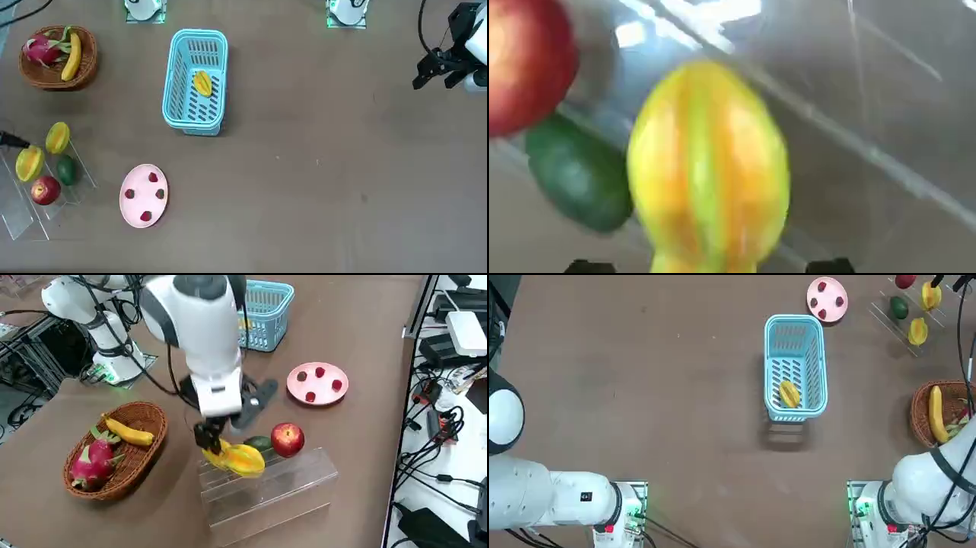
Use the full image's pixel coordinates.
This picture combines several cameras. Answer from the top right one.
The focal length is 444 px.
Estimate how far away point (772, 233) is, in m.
0.207
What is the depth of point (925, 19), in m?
0.324
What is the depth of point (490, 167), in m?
0.348
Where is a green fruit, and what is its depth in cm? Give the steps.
Pixel: (581, 175)
Edges: (557, 208), (600, 137)
Apparent span = √((600 − 557)² + (208 − 137)²) = 83 px
Real span ≈ 5.1 cm
Depth = focal length × real span ÷ apparent span = 444 × 5.1 ÷ 83 = 27.3 cm
